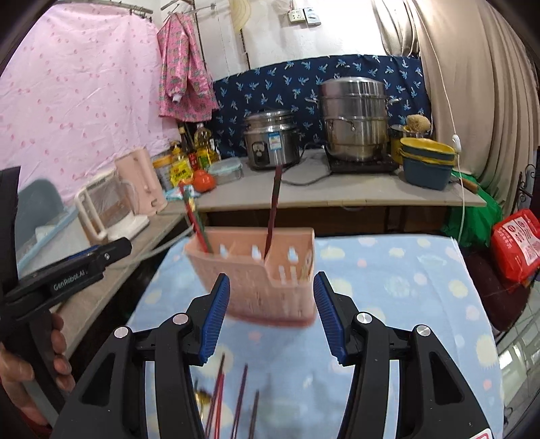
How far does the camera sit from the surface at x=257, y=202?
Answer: around 67.0 centimetres
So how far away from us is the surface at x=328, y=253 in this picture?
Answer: around 44.8 centimetres
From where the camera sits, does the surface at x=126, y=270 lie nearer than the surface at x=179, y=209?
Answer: yes
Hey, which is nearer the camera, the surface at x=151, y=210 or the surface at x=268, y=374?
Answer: the surface at x=268, y=374
